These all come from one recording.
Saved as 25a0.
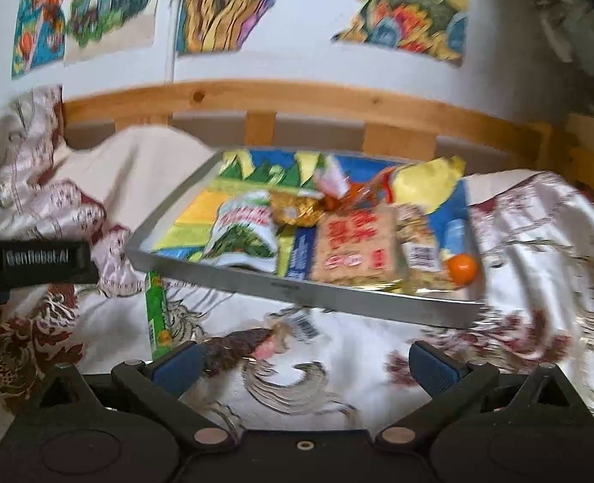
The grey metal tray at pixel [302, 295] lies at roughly 26.3 centimeters from the camera.
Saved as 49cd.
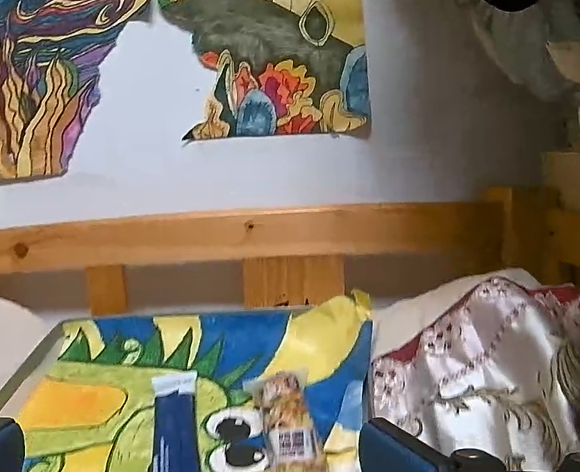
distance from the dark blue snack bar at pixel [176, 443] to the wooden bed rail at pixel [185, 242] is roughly 25.3 centimeters
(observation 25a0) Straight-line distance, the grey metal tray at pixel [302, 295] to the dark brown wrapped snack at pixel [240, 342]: 6.6 centimeters.
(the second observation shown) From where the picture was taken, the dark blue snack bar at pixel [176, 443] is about 39.6 centimeters away.
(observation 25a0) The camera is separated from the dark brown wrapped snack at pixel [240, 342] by 22.9 centimeters.
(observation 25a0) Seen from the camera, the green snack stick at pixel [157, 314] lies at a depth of 24.6 centimeters.
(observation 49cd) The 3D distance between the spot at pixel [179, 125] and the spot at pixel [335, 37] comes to 23.1 centimeters.
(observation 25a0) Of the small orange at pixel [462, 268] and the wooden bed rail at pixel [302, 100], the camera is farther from the wooden bed rail.
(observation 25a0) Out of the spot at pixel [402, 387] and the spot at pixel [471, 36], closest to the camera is the spot at pixel [402, 387].
